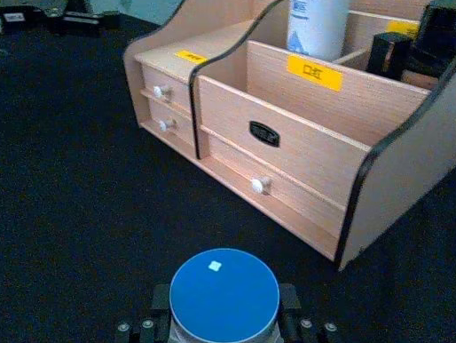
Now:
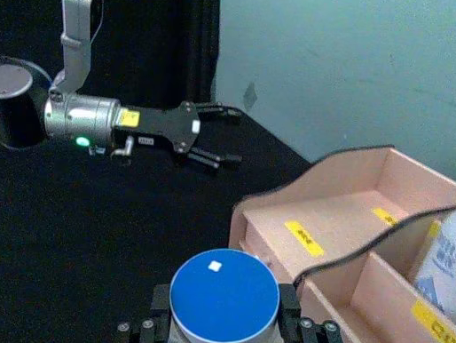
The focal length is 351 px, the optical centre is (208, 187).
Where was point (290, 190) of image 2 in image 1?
[172, 27]
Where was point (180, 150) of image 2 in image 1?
[54, 15]
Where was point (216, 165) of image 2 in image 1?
[96, 22]
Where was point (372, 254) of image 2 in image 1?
[249, 42]
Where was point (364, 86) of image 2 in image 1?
out of view
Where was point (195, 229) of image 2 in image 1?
[100, 108]
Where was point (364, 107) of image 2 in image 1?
out of view
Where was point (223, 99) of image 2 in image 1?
[99, 10]
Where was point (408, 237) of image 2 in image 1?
[277, 23]
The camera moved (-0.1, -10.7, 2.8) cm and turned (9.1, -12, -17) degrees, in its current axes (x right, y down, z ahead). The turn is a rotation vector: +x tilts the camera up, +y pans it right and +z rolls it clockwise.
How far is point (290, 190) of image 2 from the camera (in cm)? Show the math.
Same point in image 1: (172, 27)
Lens distortion: small
Without the rotation = (172, 27) rotated by (-9.1, 12, 17) degrees = (283, 95)
Shift in y = 95 − 190 = -95 px
Pixels from centre = 95 − 187 = -92 px
Depth = (focal length × move down − pixels from centre × move ahead) ÷ shift = (351 × (-10.7) − (-92) × 2.8) ÷ (-95) = (-3755.7 − (-257.6)) ÷ (-95) = -3498.1 ÷ (-95) = 36.8 cm
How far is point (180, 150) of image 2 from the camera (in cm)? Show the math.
Same point in image 1: (54, 15)
Lens distortion: small
Without the rotation = (54, 15) rotated by (-9.1, 12, 17) degrees = (183, 63)
Shift in y = 63 − 150 = -87 px
Pixels from centre = 63 − 187 = -124 px
Depth = (focal length × move down − pixels from centre × move ahead) ÷ shift = (351 × (-10.7) − (-124) × 2.8) ÷ (-87) = (-3755.7 − (-347.2)) ÷ (-87) = -3408.5 ÷ (-87) = 39.2 cm
